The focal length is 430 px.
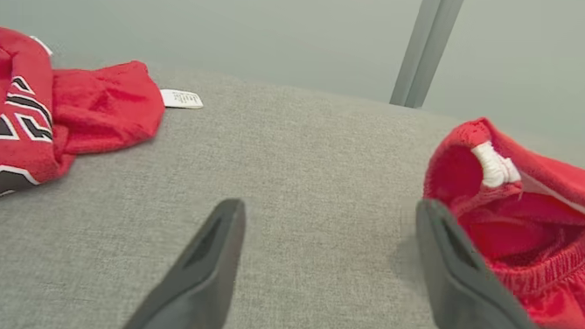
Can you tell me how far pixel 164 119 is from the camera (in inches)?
12.87

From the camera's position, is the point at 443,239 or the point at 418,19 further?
the point at 418,19

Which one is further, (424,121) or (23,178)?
(424,121)

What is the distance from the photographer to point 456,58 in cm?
71.9

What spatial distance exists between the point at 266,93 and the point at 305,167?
0.129 m

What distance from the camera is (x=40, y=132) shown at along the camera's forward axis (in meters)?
0.240

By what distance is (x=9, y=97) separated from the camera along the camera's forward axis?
9.87 inches

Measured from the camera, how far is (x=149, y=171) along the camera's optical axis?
27.0cm

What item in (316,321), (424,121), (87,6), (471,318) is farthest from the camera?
(87,6)

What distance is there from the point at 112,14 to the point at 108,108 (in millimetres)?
435

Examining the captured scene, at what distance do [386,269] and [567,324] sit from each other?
0.099 m

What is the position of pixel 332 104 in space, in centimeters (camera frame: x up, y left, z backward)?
(5.7, -3.9, -41.6)

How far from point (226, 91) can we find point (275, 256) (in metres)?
0.205

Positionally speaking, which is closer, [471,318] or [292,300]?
[471,318]

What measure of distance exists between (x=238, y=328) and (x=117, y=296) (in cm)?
5.7

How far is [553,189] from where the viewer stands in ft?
0.669

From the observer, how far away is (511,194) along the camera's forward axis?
195 mm

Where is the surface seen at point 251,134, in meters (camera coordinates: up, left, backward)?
(0.022, 0.031, -0.330)

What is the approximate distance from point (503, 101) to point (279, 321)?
708 mm

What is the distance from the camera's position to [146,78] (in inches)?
14.23

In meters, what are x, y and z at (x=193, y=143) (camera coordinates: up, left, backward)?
(0.014, 0.068, -0.305)

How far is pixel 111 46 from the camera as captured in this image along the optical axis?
2.296ft

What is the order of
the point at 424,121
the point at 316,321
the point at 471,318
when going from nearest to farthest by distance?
the point at 471,318
the point at 316,321
the point at 424,121
